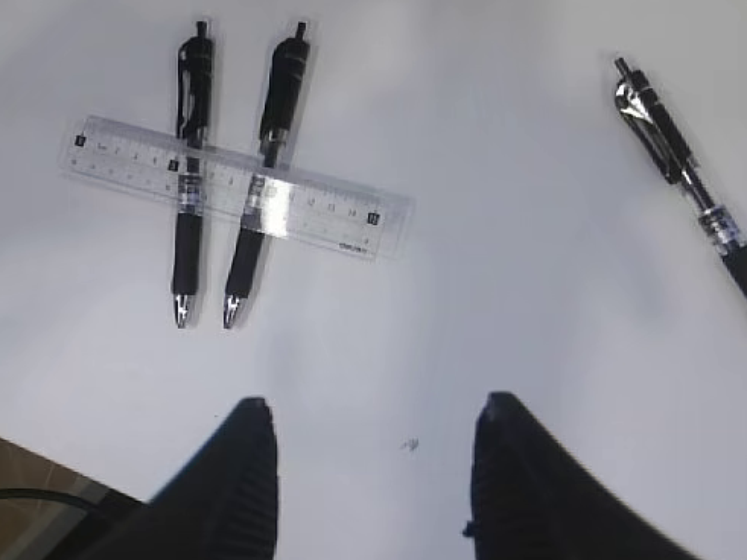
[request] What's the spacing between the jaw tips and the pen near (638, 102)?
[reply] 24.2 cm
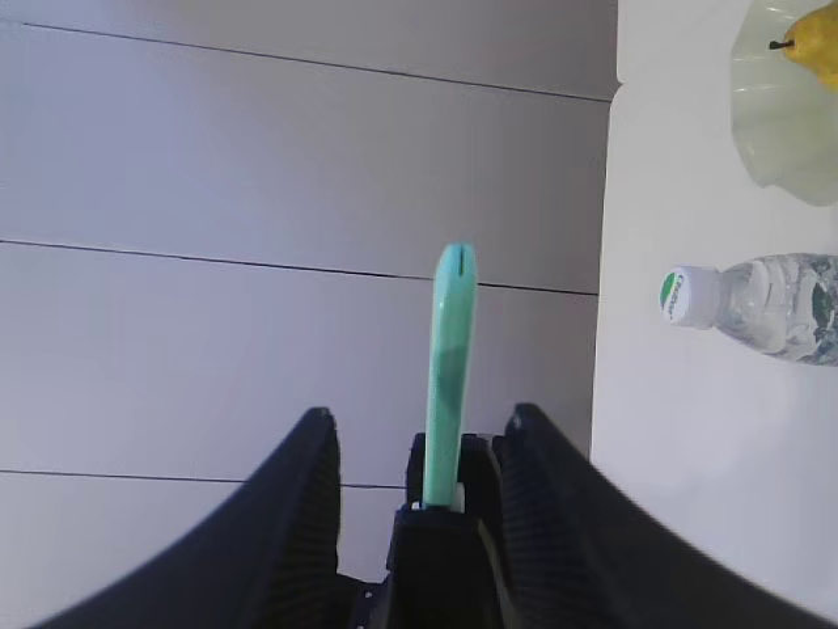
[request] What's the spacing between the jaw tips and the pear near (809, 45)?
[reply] 41.2 cm
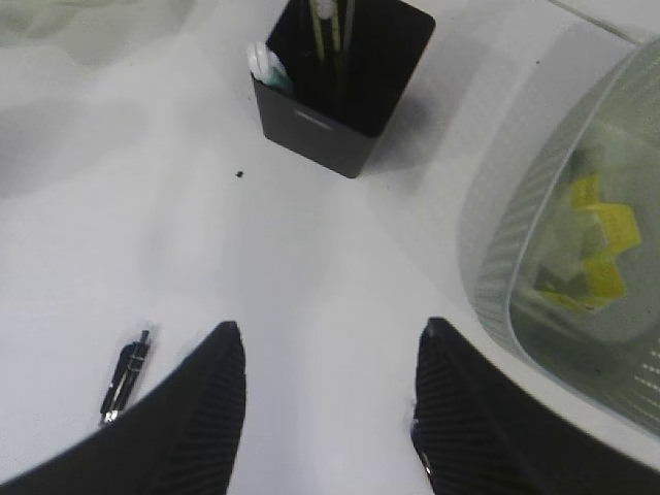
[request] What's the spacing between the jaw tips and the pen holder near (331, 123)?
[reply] 16.2 cm
